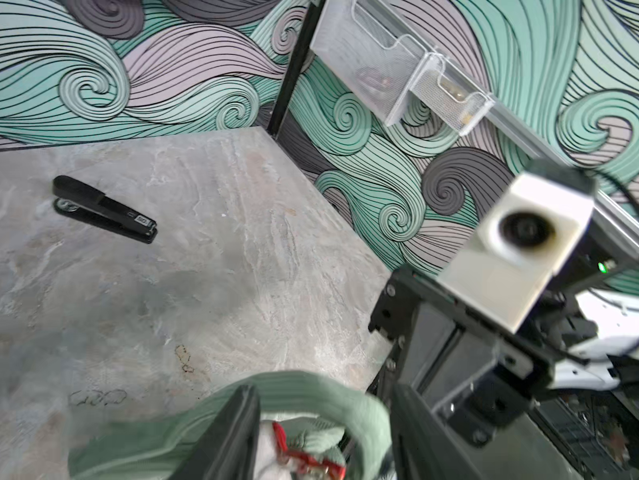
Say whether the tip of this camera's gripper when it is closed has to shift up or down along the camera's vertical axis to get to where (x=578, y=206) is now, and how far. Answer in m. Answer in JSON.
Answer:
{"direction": "up", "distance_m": 0.065}

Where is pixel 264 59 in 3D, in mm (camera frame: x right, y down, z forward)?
(-146, -449, 726)

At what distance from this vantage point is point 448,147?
2.041 ft

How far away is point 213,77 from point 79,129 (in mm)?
301

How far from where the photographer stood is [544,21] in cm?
46.5

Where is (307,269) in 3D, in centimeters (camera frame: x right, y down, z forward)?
(-2.7, 6.6, 62.5)

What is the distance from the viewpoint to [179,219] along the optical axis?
1.800 ft

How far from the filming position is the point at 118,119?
1.931 ft

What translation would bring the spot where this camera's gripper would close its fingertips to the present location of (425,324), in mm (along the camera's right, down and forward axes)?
(59, -7, 58)

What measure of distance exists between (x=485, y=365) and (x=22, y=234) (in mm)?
606

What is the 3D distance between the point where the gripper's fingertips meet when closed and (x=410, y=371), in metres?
0.06

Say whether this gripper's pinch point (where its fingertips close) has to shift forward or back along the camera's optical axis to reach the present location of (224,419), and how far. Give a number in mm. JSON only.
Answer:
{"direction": "back", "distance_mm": 19}

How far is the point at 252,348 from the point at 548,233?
450 mm

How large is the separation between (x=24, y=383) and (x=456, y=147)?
0.81m

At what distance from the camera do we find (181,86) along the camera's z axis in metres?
0.63

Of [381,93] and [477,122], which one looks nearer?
[477,122]

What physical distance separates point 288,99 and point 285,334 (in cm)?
67.5

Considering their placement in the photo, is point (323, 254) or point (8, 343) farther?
point (323, 254)

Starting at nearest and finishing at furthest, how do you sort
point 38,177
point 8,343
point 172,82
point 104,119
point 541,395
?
point 541,395
point 8,343
point 38,177
point 104,119
point 172,82

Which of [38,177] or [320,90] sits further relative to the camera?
[320,90]

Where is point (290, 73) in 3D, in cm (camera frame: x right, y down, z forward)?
(-8.5, -45.5, 79.8)

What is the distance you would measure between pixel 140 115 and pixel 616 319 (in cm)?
84.4

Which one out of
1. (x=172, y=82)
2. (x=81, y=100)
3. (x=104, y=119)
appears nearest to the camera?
(x=81, y=100)

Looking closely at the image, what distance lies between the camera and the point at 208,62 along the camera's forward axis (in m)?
0.64

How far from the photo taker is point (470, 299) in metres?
0.16

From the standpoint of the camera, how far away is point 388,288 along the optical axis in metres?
0.18

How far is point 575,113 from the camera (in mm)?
475
